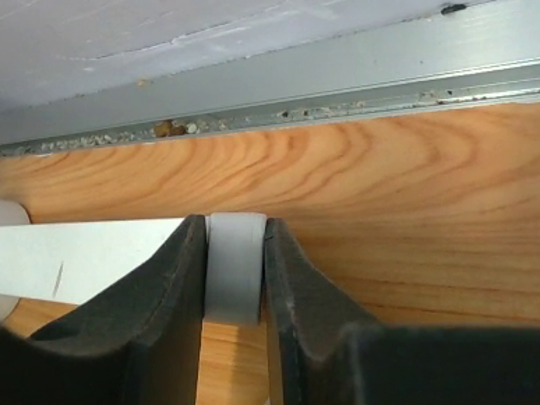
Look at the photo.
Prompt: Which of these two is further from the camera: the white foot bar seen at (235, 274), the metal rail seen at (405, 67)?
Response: metal rail

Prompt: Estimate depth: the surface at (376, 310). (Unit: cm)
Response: 13.9

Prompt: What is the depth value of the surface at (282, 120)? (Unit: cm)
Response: 19.9

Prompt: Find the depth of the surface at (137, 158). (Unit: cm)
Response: 21.6

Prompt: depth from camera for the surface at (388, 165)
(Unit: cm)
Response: 14.4

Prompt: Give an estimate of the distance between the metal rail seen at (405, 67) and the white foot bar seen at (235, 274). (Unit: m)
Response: 0.084

